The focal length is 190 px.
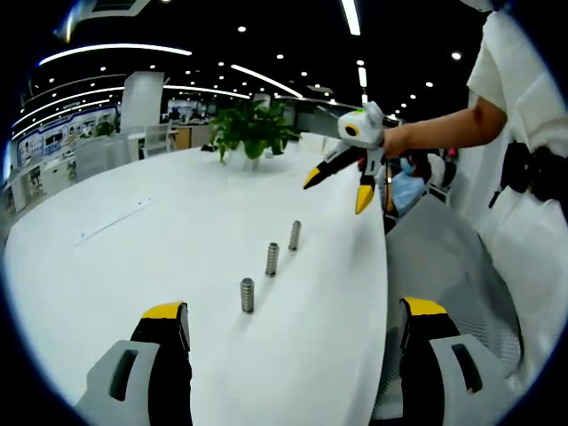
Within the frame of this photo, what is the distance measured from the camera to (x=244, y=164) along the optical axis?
0.759 meters

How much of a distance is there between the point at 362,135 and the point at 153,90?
6.201 meters

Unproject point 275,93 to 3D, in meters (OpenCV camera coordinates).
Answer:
(-0.518, -4.109, 5.336)

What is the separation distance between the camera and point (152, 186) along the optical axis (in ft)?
1.642

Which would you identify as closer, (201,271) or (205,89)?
(201,271)

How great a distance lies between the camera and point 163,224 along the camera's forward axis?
1.122ft

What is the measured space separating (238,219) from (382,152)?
13.27 inches

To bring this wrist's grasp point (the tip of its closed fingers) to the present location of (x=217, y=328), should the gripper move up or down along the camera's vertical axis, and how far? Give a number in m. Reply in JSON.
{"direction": "down", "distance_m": 0.078}

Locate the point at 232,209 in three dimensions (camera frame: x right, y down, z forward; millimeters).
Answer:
(-147, -18, 454)

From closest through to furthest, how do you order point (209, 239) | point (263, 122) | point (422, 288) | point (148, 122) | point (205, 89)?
1. point (422, 288)
2. point (209, 239)
3. point (263, 122)
4. point (148, 122)
5. point (205, 89)

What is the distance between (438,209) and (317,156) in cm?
112.8

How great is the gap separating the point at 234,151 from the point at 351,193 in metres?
0.503

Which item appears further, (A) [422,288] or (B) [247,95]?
(B) [247,95]

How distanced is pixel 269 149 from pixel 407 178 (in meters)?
0.907

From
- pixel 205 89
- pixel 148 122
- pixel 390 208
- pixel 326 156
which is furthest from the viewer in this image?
pixel 205 89

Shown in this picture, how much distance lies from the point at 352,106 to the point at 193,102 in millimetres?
5350

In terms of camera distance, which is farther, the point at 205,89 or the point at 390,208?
the point at 205,89

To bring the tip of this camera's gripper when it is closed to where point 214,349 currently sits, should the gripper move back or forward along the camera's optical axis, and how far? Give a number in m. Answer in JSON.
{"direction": "forward", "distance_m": 0.045}

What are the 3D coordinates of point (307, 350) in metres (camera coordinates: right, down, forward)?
(0.020, 0.159, 0.181)

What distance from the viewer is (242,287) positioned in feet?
0.629

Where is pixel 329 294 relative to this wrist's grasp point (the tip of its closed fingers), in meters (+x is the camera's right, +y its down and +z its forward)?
(0.056, 0.061, 0.150)

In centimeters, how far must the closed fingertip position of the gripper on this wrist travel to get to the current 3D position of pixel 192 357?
15.3

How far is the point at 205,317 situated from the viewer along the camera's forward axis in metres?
0.195

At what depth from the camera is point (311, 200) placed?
58.2 cm

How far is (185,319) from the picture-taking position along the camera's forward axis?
8.3cm

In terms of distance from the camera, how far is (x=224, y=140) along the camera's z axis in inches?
26.90

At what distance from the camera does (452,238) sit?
0.255 m
